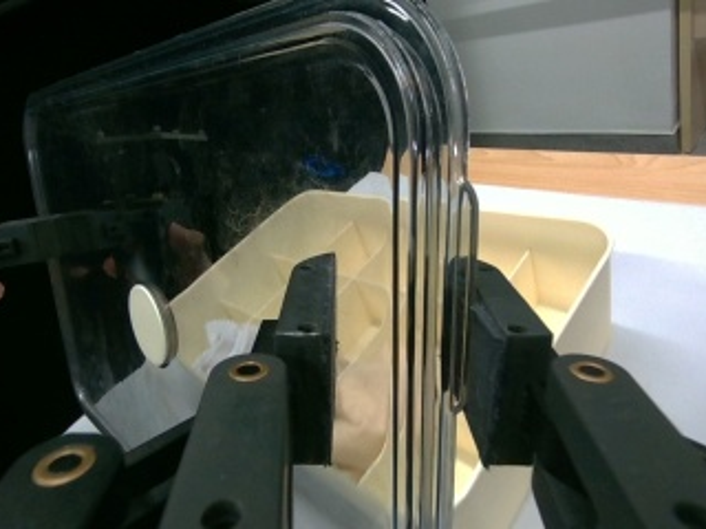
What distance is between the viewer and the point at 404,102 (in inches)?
3.06

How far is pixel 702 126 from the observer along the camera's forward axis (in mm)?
1366

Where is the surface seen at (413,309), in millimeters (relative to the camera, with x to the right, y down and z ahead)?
(11, 8, 87)

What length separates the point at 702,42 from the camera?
1215 millimetres

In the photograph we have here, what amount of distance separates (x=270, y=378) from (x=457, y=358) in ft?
0.121

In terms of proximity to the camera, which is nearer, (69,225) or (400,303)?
(400,303)

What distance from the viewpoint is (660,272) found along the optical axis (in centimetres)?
32.3

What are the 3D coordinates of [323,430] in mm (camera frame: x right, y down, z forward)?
(-5, 27, 76)

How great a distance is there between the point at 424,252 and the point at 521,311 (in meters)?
0.019

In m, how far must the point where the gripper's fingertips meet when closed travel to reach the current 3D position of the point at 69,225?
0.234

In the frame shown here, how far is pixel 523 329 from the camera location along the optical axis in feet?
0.249

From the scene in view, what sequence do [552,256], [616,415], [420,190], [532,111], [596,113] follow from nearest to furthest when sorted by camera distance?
1. [616,415]
2. [420,190]
3. [552,256]
4. [596,113]
5. [532,111]

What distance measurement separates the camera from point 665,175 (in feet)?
1.383

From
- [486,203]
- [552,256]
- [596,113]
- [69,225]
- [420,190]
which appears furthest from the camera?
[596,113]

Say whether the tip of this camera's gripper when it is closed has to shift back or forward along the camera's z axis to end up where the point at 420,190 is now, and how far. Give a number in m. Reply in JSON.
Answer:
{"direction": "back", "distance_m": 0.031}

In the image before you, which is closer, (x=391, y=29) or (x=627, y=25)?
(x=391, y=29)

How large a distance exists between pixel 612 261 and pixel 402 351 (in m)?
0.315

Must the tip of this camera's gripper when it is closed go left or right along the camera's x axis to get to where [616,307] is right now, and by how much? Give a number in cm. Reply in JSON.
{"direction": "right", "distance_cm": 16.6}

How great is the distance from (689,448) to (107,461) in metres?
0.068

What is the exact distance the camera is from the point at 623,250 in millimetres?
352

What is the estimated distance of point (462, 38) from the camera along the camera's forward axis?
1505 millimetres

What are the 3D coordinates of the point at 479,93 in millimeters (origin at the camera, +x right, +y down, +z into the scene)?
(426, -574, 1608)

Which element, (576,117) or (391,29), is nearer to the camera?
(391,29)

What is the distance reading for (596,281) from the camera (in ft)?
0.801

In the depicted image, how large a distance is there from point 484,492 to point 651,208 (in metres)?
0.287

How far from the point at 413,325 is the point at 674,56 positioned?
1.464 meters

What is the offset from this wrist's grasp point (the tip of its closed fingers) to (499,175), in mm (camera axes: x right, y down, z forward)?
(153, -105, 416)
